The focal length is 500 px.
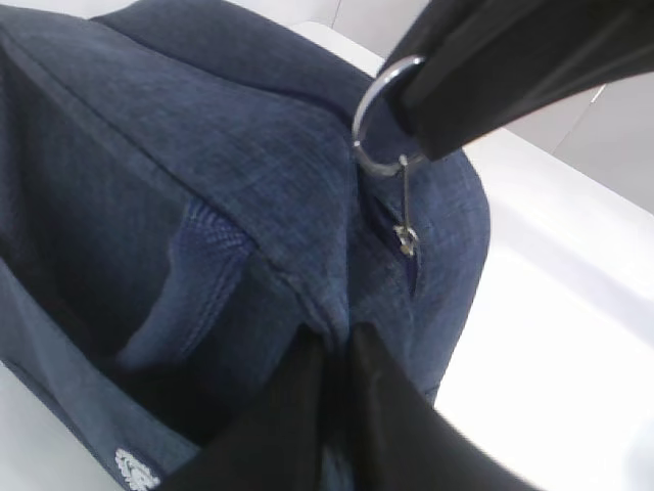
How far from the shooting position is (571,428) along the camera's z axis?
0.360m

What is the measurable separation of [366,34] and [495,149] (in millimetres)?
355

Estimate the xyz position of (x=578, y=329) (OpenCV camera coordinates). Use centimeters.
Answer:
(21.6, 8.7, 43.6)

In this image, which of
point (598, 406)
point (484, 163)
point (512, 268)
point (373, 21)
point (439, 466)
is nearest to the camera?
point (439, 466)

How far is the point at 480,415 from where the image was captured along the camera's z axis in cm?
34.4

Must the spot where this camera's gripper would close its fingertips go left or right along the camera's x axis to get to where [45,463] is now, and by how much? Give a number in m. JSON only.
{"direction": "left", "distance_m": 0.141}

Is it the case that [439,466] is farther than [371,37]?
No

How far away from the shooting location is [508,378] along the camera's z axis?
374 mm

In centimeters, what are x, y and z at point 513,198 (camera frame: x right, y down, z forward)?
(20.6, -3.3, 55.8)

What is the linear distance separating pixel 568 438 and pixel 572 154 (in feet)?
1.710

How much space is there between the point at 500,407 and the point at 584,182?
0.394 metres

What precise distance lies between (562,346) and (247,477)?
1.351 feet

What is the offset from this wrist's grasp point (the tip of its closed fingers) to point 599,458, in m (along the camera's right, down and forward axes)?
(0.184, 0.126, 0.227)

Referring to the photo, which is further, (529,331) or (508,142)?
(508,142)

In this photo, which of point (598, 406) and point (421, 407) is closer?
point (421, 407)

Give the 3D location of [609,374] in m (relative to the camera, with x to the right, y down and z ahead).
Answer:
(0.227, 0.117, 0.409)

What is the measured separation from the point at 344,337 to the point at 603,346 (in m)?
0.406

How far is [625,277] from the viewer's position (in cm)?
51.5

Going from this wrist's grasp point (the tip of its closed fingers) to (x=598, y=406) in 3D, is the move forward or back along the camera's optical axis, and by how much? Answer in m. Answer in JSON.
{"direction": "forward", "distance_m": 0.261}

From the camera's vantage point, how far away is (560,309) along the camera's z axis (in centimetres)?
44.9

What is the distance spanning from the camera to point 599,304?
1.544ft

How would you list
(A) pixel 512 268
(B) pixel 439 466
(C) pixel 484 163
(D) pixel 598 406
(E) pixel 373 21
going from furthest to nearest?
(E) pixel 373 21 > (C) pixel 484 163 > (A) pixel 512 268 > (D) pixel 598 406 > (B) pixel 439 466

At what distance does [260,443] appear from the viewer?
0.072 metres

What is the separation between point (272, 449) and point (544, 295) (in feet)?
1.434

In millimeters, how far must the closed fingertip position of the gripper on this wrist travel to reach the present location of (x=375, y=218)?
36

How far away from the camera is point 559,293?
1.526 ft

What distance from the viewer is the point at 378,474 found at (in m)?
0.064
